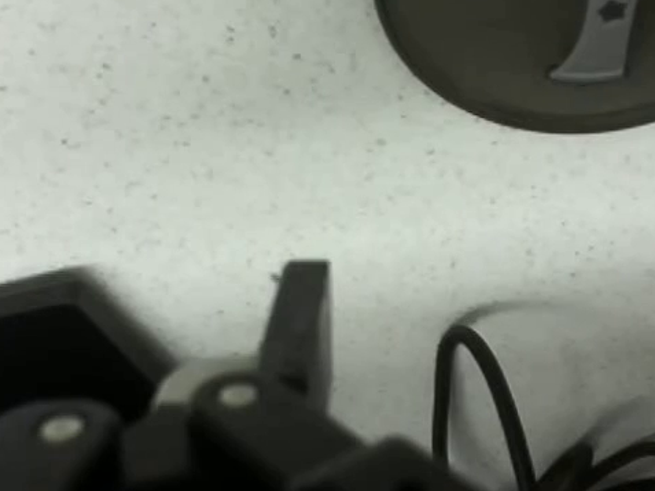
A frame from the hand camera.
Distance from camera to the point at (479, 358): does it exceed 20cm?
[A] Yes [B] No
Answer:
A
Give me the direct distance from the point at (187, 191) to the point at (183, 284).
[A] 4.9cm [B] 6.8cm [C] 3.5cm [D] 2.5cm
Answer:
A
what depth is the point at (187, 191) at
[A] 45.3cm [B] 31.9cm [C] 64.4cm
Answer:
B
the camera and the point at (92, 283) more than 22cm apart?
[A] Yes [B] No
Answer:
A
What distance is the point at (110, 264) from the camera at?
[A] 49.0cm [B] 34.8cm [C] 68.9cm
Answer:
B
